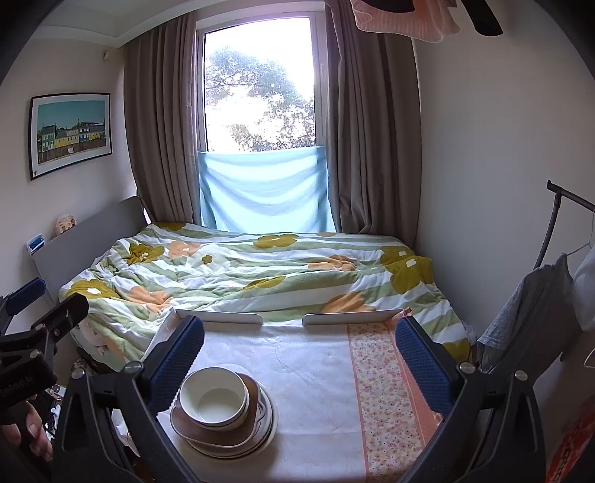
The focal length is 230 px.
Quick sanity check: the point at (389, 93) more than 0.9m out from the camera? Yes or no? yes
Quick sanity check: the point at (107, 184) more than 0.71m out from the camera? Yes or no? yes
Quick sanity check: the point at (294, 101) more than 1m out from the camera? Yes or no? yes
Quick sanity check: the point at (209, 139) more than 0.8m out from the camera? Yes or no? yes
